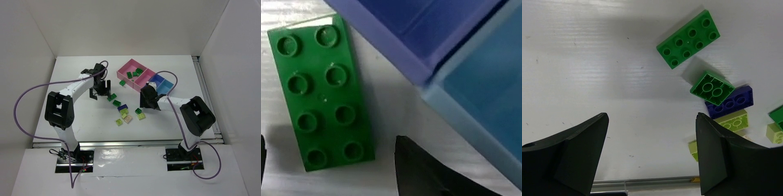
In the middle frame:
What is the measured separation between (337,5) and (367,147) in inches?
3.41

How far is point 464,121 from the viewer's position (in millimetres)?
72

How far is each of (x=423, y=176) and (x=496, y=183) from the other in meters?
0.071

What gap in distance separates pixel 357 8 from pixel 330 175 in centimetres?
10.5

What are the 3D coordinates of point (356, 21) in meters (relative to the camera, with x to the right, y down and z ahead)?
(-0.007, -0.015, 0.067)

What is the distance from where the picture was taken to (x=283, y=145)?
0.150 metres

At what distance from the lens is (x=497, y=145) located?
74 millimetres

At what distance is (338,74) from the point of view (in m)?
0.136

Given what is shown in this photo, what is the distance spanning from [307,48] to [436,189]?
0.251ft

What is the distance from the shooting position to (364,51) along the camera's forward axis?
142 mm

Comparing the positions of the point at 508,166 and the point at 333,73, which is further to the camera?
the point at 333,73

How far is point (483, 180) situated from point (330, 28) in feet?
0.310

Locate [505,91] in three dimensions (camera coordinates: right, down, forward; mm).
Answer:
(46, -3, 146)

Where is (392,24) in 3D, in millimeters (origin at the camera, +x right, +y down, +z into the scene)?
(0, -30, 138)

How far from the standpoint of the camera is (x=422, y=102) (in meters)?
0.148

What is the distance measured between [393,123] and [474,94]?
3.6cm

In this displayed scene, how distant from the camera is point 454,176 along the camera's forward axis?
0.100 metres

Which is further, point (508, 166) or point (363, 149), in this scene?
point (363, 149)

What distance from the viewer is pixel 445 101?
71 mm

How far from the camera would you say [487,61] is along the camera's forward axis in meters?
0.142

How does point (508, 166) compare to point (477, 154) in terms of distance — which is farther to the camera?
point (477, 154)
